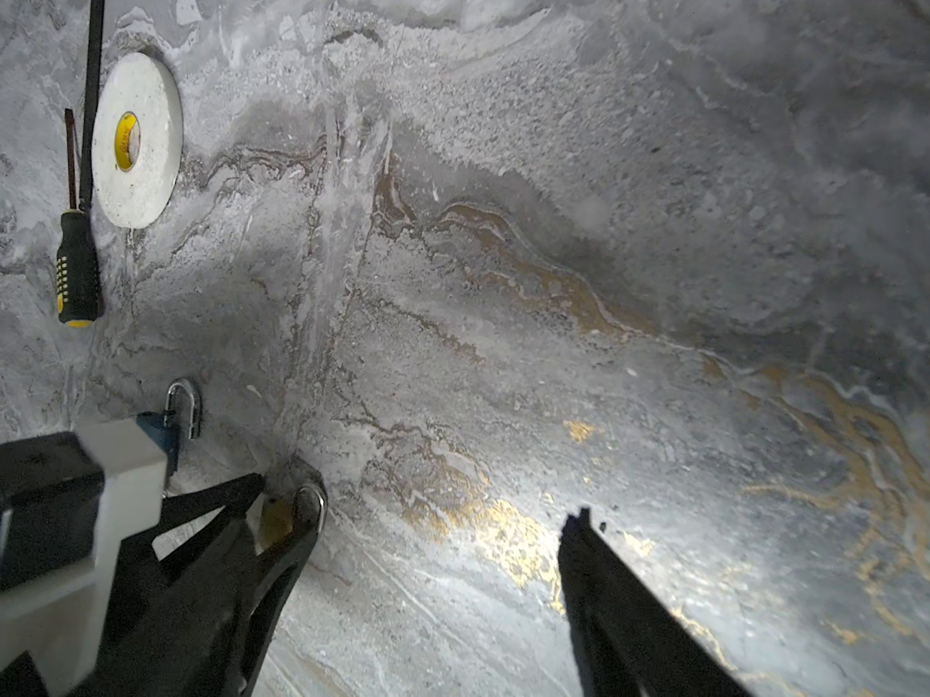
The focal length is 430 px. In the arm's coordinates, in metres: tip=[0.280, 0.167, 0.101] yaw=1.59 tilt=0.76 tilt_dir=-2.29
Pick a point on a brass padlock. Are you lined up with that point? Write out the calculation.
Brass padlock: pixel (272, 516)
Spot straight below the gripper: (535, 439)
Offset right in the image ≈ -0.155 m
Offset up in the image ≈ -0.067 m
Image right, in the arm's axes = (cos(yaw), sin(yaw)) = (cos(1.59), sin(1.59)) = (-0.019, 1.000)
Image up, in the arm's axes = (-sin(yaw), cos(yaw)) = (-1.000, -0.019)
Move = offset right × image right + offset up × image up = -0.155 × (-0.019, 1.000) + (-0.067) × (-1.000, -0.019) = (0.070, -0.154) m
Goal = tip + move = (0.280, 0.167) + (0.070, -0.154) = (0.350, 0.013) m
Length of the move = √(0.070² + (-0.154)²) = 0.169 m
Lined up (within 0.02 m)? 0.169 ≥ 0.02, so no
